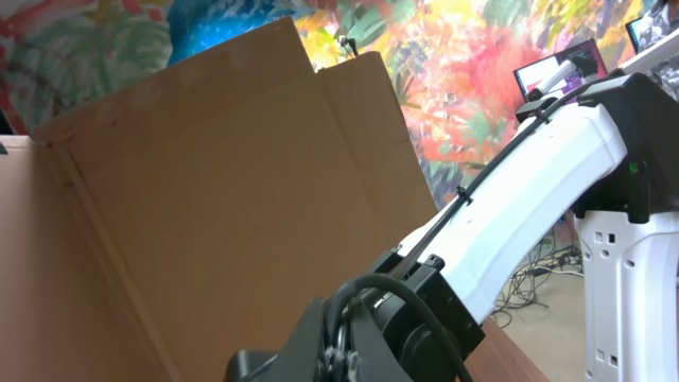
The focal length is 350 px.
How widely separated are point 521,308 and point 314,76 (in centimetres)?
206.2

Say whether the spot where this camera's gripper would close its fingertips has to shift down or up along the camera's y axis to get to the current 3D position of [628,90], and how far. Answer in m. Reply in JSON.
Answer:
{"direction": "up", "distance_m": 0.103}

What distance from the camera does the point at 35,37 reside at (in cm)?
280.5

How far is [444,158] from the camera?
2.539 meters

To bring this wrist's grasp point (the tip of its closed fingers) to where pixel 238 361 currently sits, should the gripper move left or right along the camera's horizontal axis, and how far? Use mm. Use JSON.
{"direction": "left", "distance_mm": 59}

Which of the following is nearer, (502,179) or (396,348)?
(396,348)

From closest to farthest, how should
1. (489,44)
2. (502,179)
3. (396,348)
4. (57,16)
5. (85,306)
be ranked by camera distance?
(396,348)
(502,179)
(85,306)
(489,44)
(57,16)

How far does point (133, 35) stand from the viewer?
274.6 centimetres

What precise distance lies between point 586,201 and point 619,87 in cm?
10.4

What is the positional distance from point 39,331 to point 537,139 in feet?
2.834

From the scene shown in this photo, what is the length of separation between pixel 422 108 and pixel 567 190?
2.384m

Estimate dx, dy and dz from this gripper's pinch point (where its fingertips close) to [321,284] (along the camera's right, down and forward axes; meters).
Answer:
(-0.044, 0.199, 0.765)

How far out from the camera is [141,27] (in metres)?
2.732

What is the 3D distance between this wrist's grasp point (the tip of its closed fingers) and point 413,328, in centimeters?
11.3

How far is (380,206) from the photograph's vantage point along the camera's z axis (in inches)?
32.72

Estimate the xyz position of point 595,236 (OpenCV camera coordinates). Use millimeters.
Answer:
(221, 38, 294)

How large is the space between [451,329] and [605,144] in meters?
0.176

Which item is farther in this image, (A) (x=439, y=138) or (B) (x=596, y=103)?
(A) (x=439, y=138)

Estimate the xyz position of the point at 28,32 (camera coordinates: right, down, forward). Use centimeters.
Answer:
(-256.2, -131.0, 280.2)

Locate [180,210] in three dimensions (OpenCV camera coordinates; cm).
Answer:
(-39.3, 4.6, 84.6)

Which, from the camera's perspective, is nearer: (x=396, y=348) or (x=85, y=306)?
(x=396, y=348)

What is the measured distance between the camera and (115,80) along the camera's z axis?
2.809m

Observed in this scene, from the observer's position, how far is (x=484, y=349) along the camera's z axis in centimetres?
69.0

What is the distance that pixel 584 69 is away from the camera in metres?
2.095

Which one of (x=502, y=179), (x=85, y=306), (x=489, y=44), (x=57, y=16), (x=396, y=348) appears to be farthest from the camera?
(x=57, y=16)

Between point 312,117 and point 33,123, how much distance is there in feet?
10.876

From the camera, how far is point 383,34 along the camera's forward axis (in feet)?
8.055
